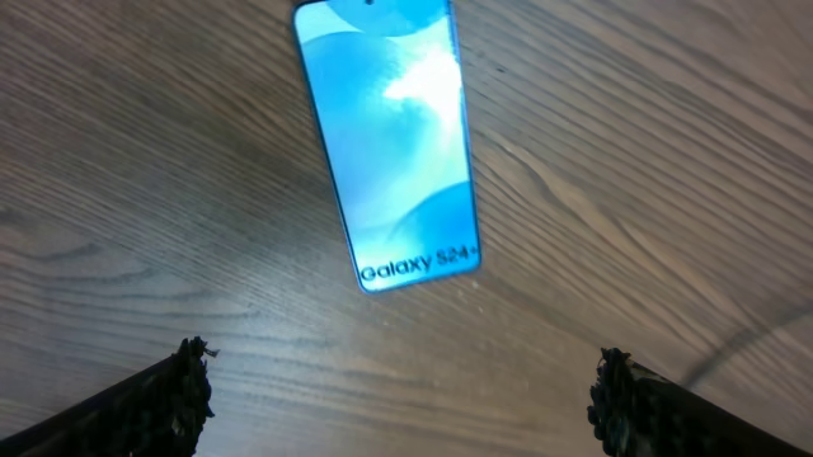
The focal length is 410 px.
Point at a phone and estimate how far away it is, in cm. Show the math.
Position in the image: (379, 55)
Endpoints: (326, 149), (466, 125)
Apparent span = sqrt((466 - 326)^2 + (149 - 125)^2) = 142 px
Actual span: about 7.5 cm
Distance = focal length * actual span / apparent span = 410 * 7.5 / 142 = 21.7 cm
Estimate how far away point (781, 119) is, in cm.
25.3
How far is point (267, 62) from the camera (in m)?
0.201
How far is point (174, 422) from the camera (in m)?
0.083
